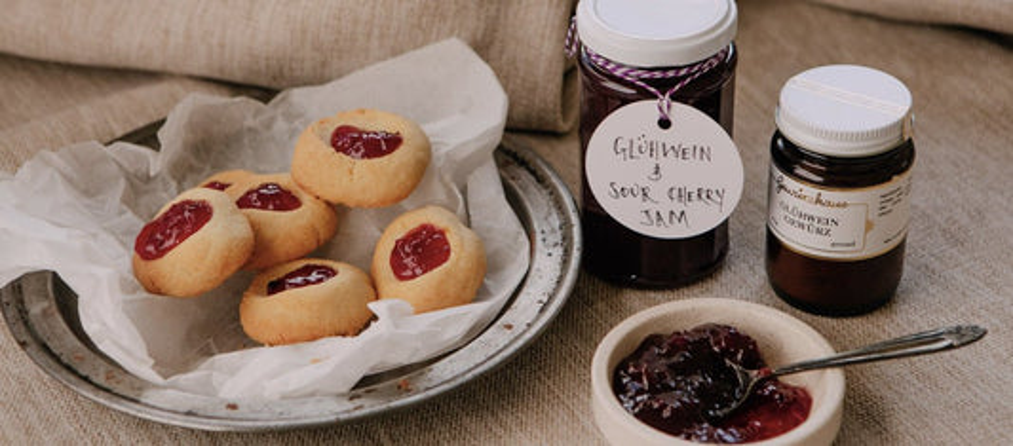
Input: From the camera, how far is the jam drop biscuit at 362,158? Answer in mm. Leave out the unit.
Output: 690
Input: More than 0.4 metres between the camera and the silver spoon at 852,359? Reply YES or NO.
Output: YES
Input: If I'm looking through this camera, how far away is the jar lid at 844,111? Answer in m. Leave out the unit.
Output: 0.628
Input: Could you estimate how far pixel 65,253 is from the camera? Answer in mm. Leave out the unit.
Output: 668
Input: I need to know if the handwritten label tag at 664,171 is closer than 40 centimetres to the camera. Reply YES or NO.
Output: NO
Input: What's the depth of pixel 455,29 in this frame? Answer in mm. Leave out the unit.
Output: 787
